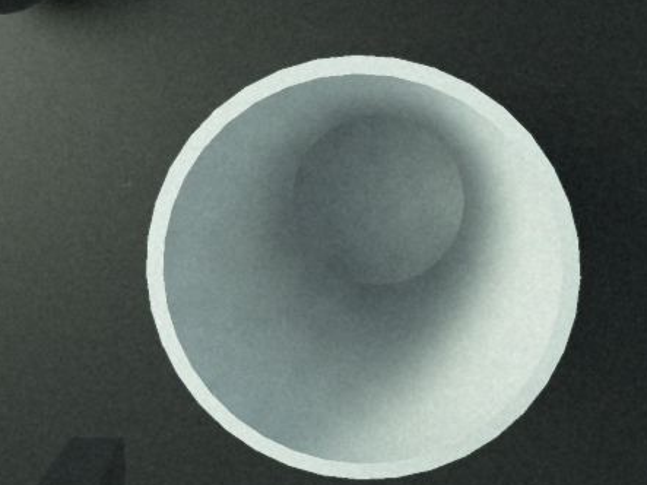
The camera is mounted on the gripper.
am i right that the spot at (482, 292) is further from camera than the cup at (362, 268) No.
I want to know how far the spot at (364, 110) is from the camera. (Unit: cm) 22.1 cm.
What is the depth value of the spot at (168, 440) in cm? 26.8 cm.
